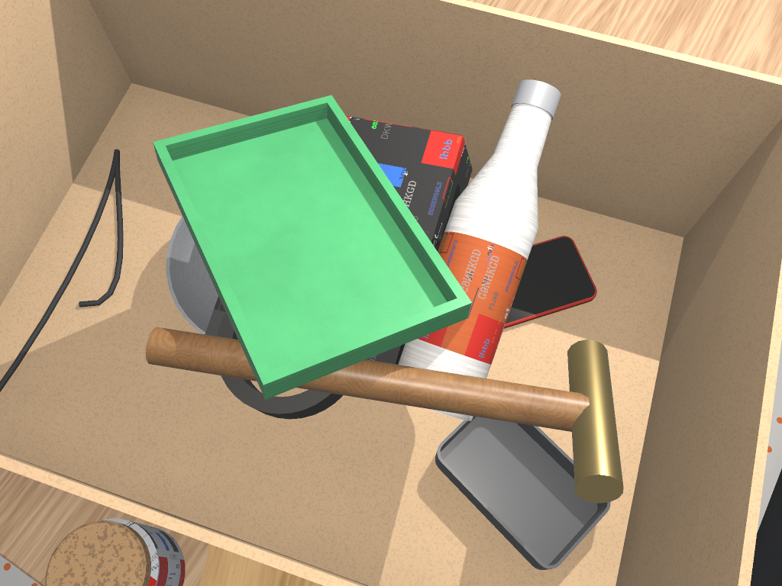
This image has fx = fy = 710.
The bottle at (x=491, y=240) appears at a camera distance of 45.7 cm.
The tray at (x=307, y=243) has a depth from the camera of 47.6 cm.
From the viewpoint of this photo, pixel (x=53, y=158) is 66.6 cm away.
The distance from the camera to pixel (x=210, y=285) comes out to 64.7 cm.
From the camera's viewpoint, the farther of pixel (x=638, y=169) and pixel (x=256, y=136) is pixel (x=638, y=169).
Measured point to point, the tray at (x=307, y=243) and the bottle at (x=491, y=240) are 12.3 cm apart.
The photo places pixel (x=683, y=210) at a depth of 64.1 cm.
